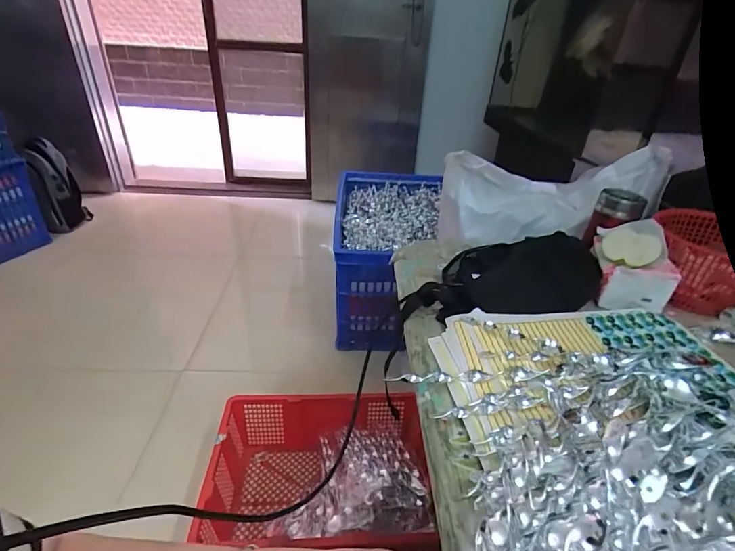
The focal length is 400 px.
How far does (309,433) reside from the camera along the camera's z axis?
109.5 centimetres

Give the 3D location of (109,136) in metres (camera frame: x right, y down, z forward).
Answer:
(-1.523, -0.823, 2.357)

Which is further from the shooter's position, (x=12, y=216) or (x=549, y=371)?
(x=12, y=216)

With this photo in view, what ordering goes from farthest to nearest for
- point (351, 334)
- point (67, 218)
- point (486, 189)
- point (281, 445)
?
point (67, 218) > point (351, 334) > point (281, 445) > point (486, 189)

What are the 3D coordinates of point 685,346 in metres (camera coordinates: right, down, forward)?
(0.449, 0.100, 0.563)

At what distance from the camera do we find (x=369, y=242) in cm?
145.5

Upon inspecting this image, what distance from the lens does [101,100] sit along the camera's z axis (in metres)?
2.278

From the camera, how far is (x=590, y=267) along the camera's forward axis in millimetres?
702

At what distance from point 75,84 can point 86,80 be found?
0.088 metres

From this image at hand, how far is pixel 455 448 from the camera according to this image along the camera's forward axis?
41.9 centimetres

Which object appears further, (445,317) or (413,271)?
(413,271)

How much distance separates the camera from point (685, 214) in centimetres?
74.7

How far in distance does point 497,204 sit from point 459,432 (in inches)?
22.25

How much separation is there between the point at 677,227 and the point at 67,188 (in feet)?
8.185

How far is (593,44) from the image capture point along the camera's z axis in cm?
120.8

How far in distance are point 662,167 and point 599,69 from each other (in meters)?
0.636

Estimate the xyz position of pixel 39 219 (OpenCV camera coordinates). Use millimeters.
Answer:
(-1612, -275, 1959)

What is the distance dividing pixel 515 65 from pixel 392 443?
1784 mm

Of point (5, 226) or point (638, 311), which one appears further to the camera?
point (5, 226)

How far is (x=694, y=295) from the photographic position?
2.141 ft

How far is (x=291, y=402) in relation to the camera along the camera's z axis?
1063mm

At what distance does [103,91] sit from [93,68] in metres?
0.118

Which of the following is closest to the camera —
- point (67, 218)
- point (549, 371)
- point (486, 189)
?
point (549, 371)
